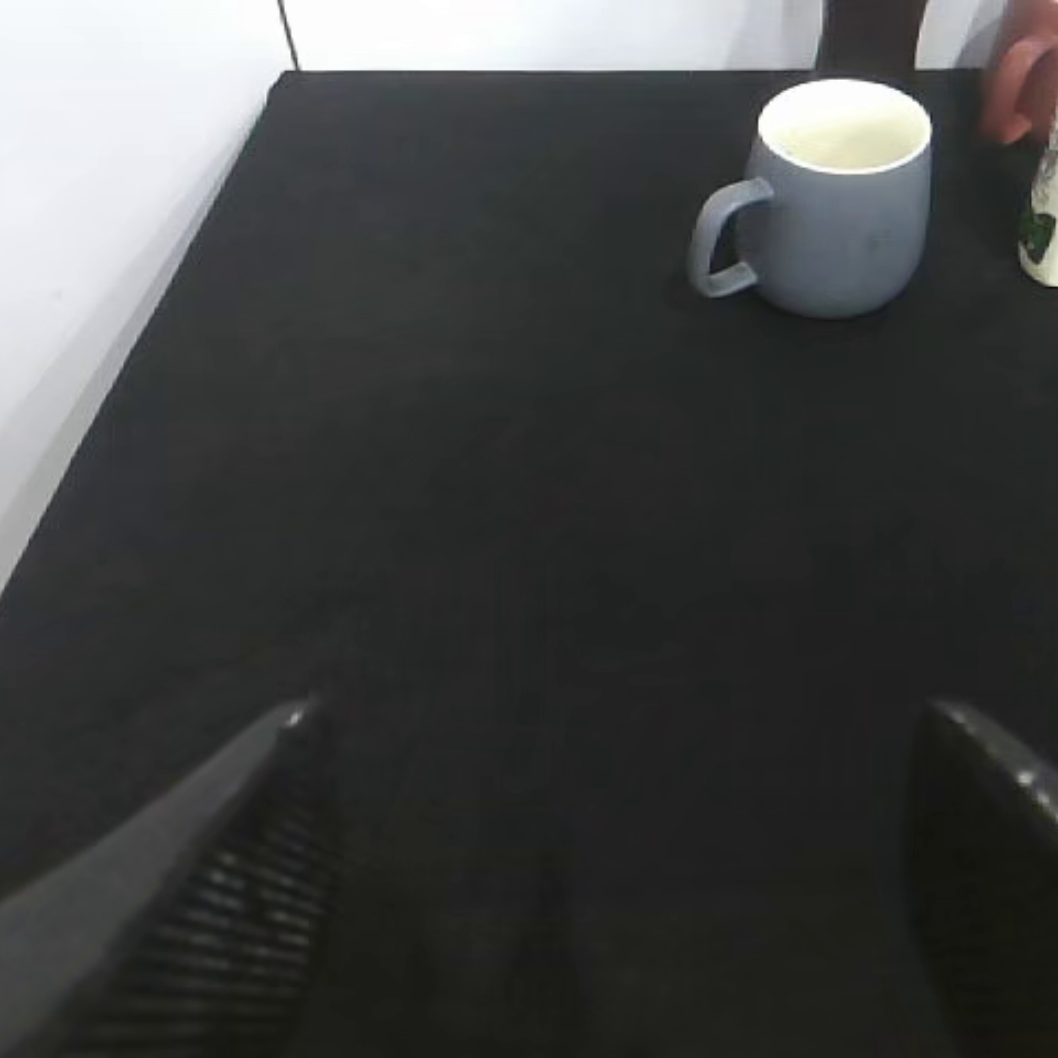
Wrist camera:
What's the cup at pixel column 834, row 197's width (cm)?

About 8.3 centimeters

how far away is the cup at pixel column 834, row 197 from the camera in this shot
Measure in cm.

About 46.8 centimeters

